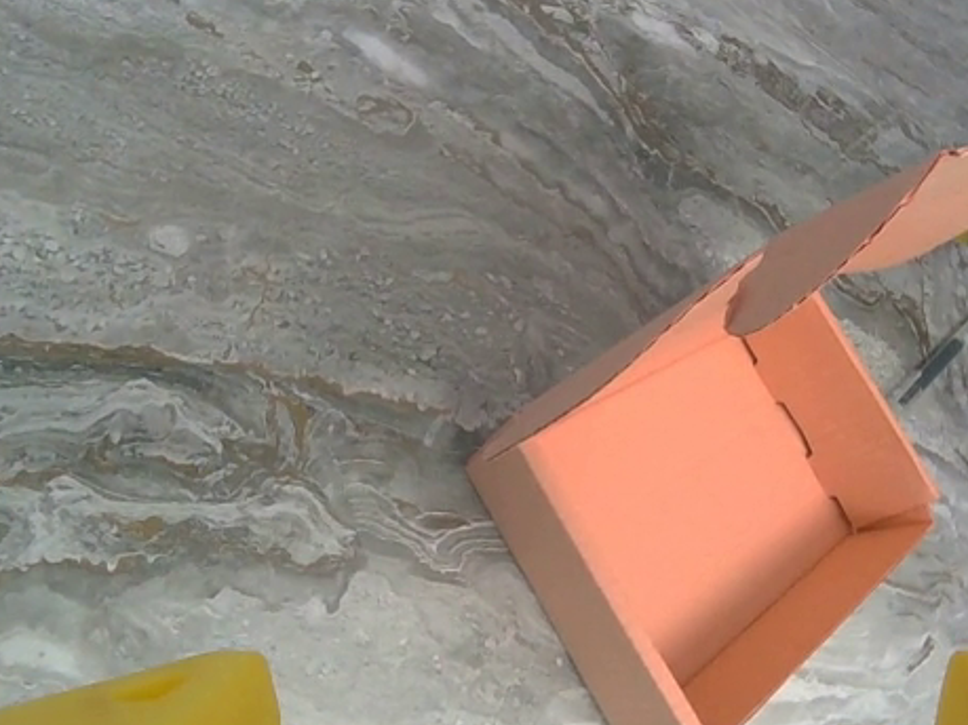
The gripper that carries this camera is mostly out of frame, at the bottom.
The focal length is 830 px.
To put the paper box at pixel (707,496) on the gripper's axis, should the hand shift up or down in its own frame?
down
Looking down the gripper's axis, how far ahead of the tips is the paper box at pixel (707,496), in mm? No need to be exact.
197
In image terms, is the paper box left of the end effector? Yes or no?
no
